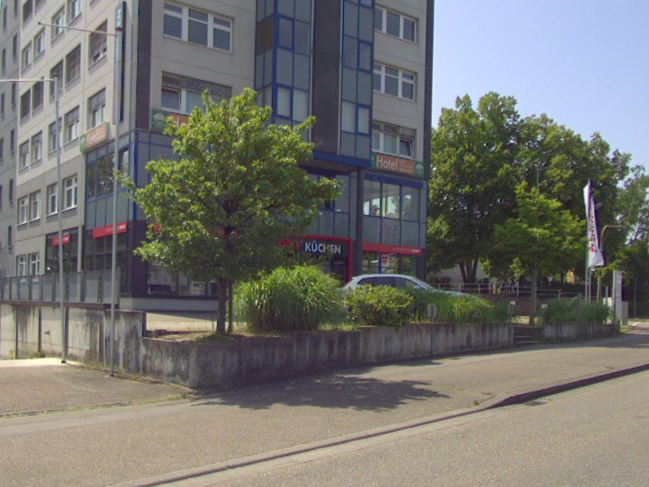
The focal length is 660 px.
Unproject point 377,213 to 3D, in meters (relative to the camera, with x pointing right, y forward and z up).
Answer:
(2.61, 36.22, 1.47)

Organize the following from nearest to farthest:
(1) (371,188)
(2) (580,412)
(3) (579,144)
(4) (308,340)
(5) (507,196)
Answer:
(2) (580,412), (4) (308,340), (1) (371,188), (5) (507,196), (3) (579,144)

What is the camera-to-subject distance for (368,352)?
51.0ft

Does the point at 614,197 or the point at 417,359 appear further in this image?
the point at 614,197

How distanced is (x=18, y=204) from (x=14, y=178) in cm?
185

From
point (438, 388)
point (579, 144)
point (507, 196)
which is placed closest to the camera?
point (438, 388)

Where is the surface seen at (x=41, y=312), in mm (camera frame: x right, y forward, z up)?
(-8204, 18113, -1873)

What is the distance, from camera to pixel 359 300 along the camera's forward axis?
16257 mm

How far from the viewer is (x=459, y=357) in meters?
17.2

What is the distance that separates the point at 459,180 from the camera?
7184 cm

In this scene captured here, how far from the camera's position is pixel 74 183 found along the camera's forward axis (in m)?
32.7

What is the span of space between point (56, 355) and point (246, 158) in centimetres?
878

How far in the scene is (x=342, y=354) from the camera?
14.7m

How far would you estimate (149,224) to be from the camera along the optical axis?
12471 mm

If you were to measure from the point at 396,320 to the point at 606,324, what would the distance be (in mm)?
16757

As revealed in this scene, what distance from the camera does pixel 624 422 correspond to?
897 cm

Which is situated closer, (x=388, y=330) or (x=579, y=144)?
(x=388, y=330)

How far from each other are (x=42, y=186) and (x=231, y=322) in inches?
1033

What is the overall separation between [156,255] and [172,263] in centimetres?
35

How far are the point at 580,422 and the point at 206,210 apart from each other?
644 centimetres

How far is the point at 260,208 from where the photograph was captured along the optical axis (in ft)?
43.5

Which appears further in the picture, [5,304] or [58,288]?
[5,304]

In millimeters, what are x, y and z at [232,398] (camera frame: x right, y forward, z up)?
(-1434, 10193, -2332)
